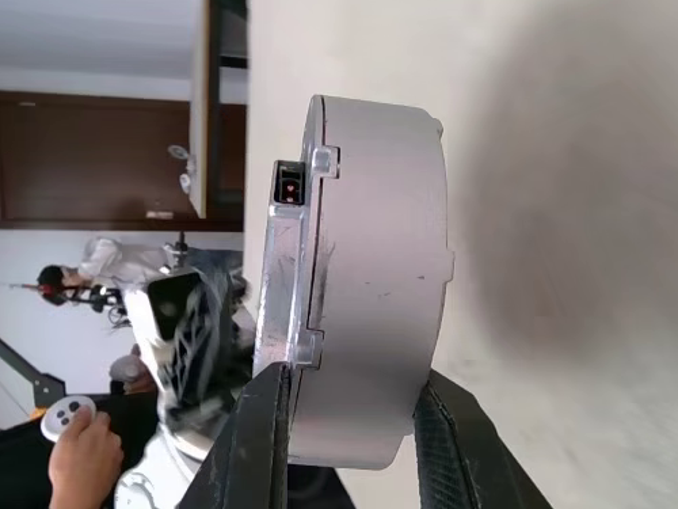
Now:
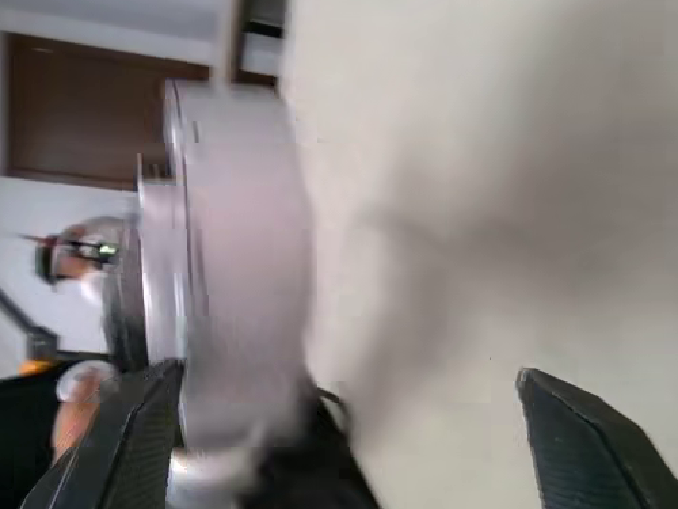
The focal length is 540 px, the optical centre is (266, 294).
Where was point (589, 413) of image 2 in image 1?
on the gripper
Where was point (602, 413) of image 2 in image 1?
on the gripper
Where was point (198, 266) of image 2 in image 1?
moved
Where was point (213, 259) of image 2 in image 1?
moved
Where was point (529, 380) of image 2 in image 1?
on the gripper
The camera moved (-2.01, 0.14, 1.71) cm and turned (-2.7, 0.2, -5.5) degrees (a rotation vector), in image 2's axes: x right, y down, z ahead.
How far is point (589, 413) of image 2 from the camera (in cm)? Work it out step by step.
Same point in image 1: it moves with the camera, so can't triangulate
Depth by eye ≈ 8.0 cm
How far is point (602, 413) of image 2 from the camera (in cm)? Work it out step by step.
Same point in image 1: it moves with the camera, so can't triangulate
Depth by eye ≈ 8.1 cm
